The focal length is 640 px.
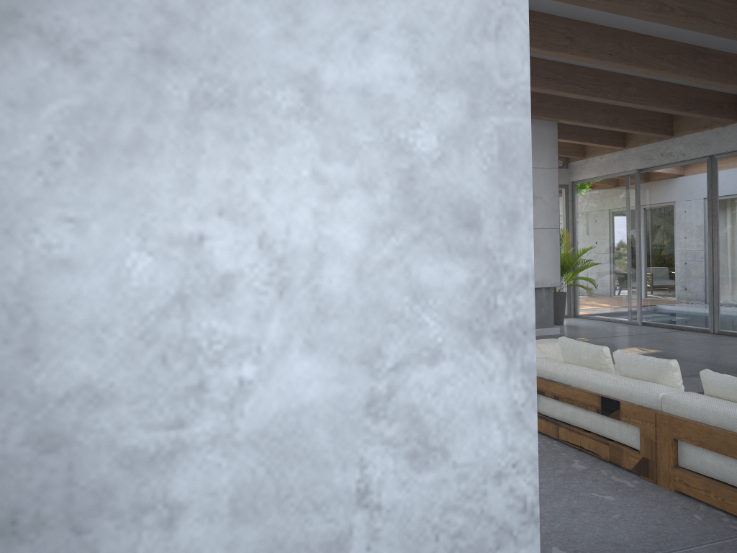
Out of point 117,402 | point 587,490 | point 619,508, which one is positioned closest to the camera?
point 117,402

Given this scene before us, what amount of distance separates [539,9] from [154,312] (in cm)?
698

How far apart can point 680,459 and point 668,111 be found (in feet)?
22.1

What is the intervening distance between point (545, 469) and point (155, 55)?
386cm

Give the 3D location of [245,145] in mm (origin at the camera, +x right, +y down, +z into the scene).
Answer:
(-107, -114, 557)

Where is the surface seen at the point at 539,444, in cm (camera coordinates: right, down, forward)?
(119, 117, 443)

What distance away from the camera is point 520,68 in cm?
65

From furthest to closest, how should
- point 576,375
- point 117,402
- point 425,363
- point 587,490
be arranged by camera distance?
1. point 576,375
2. point 587,490
3. point 425,363
4. point 117,402

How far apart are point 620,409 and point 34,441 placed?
386 cm

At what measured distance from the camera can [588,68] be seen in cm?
830

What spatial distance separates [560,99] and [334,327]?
9.81 metres

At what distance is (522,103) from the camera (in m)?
0.65

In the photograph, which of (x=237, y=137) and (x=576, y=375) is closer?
(x=237, y=137)

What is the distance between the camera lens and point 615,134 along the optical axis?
1123cm

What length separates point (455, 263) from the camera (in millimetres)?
627

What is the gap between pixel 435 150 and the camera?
618 mm

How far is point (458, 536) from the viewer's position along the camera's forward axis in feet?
2.08

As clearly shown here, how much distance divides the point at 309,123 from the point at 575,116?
9883 millimetres

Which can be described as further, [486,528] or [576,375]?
[576,375]

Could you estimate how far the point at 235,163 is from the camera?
0.56 meters

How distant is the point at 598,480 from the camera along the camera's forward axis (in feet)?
12.1

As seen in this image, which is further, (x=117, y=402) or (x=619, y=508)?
(x=619, y=508)

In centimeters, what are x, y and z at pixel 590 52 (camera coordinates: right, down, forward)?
(240, -243, 691)
